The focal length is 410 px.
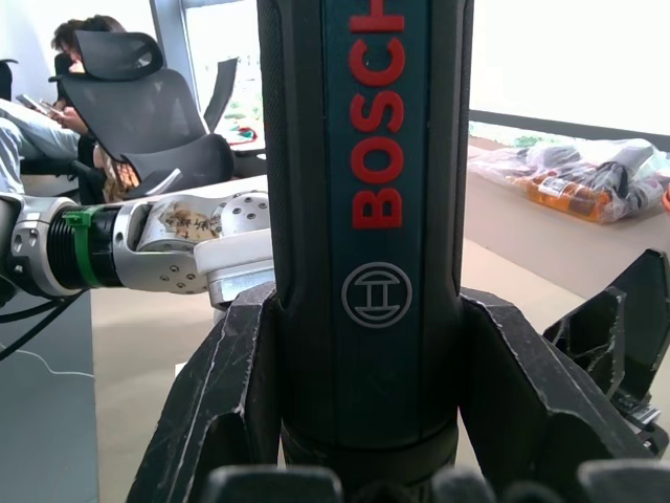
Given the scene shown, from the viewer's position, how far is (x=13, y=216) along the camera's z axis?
26.2cm

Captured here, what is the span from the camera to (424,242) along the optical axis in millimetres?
65

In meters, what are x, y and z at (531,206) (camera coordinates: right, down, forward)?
(0.273, -0.055, 0.568)

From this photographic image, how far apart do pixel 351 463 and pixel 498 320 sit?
0.127 ft

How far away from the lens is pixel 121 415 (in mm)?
267

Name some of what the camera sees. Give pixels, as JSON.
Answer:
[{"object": "person", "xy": [37, 129]}]

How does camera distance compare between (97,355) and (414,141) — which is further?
(97,355)

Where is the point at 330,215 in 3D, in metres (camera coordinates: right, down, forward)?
(-0.001, -0.005, 0.064)

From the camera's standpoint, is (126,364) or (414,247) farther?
(126,364)

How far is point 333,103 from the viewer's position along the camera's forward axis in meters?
0.06

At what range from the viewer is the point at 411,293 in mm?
67

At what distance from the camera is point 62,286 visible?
10.45 inches

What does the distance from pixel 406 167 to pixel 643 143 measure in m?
0.61

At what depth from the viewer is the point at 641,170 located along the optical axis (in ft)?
1.66

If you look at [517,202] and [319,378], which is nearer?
[319,378]

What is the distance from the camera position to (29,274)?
0.26 m

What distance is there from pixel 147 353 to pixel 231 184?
1.413 feet

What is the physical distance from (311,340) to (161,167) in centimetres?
155.1
